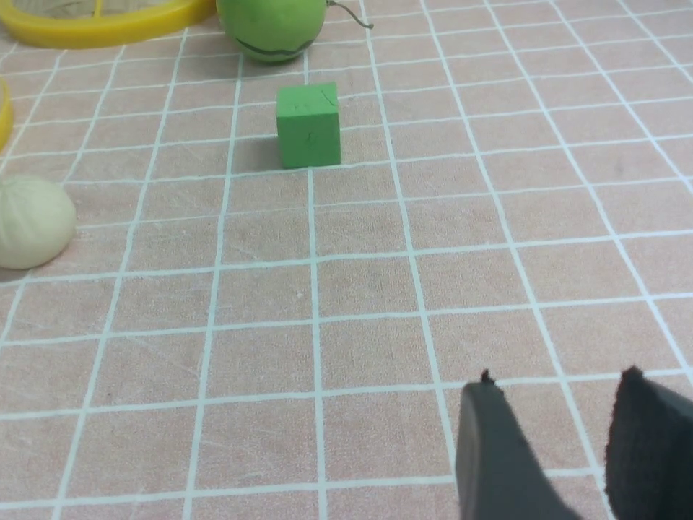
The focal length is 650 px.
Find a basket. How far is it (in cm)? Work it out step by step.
Location: (58, 24)
Endpoints: (3, 24), (191, 24)
Apparent span = 191 - 3 = 188 px
Physical span ≈ 15.7 cm
Distance = focal length * physical span / apparent span = 650 * 15.7 / 188 = 54.3 cm
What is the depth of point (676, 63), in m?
0.423
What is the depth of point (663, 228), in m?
0.316
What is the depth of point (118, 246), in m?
0.345
